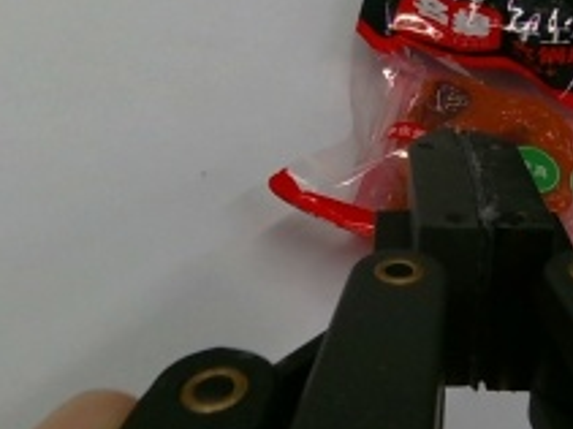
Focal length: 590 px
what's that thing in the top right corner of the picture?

it looks like a sealed plastic food packet with black and red printing and something orange-brown inside.

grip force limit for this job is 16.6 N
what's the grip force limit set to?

16.6 N

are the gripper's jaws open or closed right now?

the jaws look closed, with the two tips pressed together.

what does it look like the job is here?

it looks like the gripper is being used to handle or pick up an item lying on a white surface.

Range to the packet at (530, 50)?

21.4 cm

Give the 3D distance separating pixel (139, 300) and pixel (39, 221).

3.9 cm

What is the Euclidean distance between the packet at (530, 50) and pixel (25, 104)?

17.9 cm

